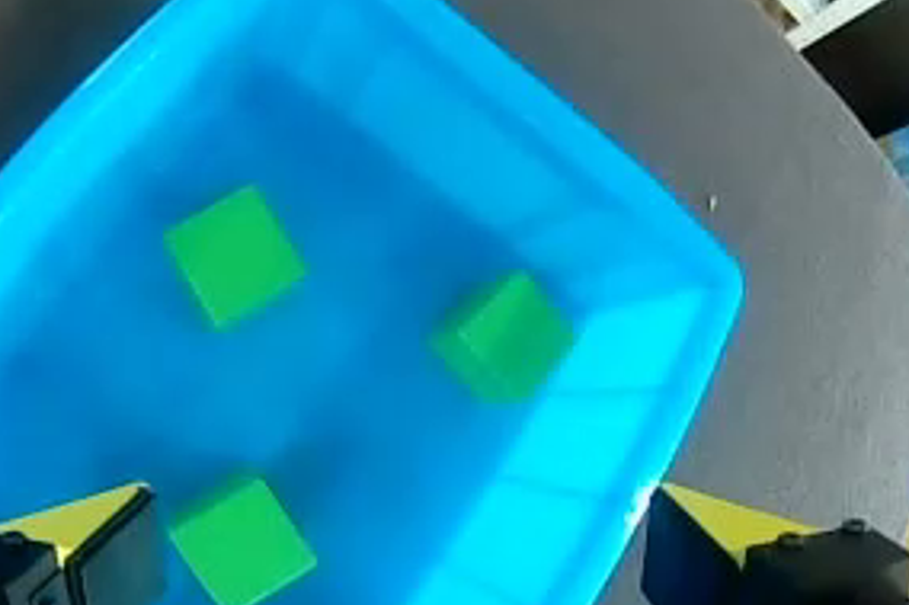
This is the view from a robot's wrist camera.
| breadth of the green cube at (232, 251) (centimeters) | 2.9 |
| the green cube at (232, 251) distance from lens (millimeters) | 174 |
